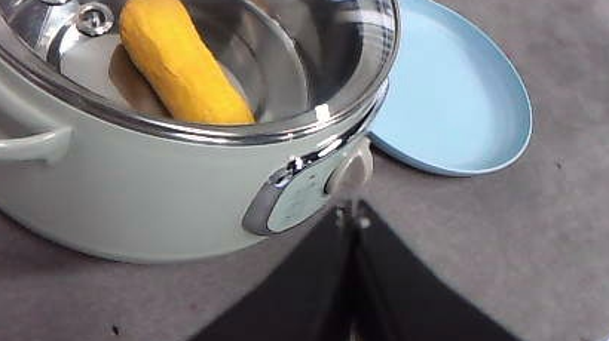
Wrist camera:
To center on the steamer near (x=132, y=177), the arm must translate left.
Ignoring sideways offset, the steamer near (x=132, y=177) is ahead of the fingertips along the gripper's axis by 0.159 metres.
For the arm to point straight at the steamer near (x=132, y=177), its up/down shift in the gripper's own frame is 0.075 metres down.
